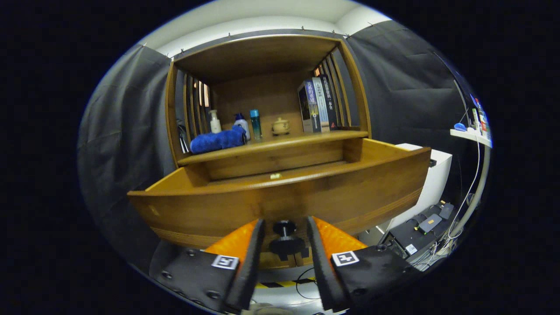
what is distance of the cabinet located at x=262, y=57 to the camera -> 395 mm
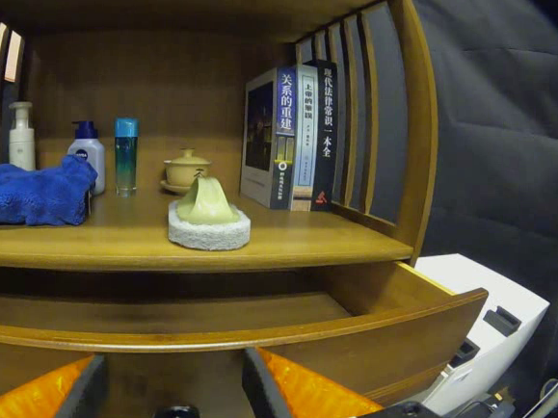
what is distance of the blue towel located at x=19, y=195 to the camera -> 232 mm
